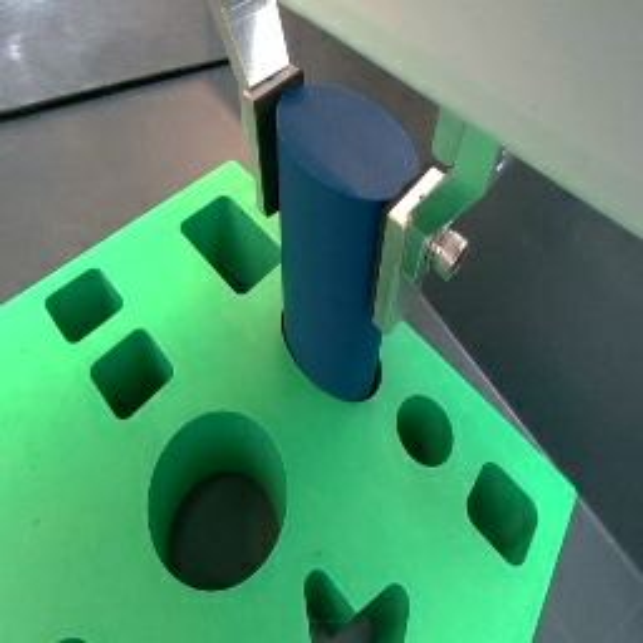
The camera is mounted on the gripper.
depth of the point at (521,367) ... 238 mm
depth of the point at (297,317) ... 163 mm
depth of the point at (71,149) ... 309 mm
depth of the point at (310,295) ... 150 mm
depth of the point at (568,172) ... 65 mm
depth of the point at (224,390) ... 171 mm
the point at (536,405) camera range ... 235 mm
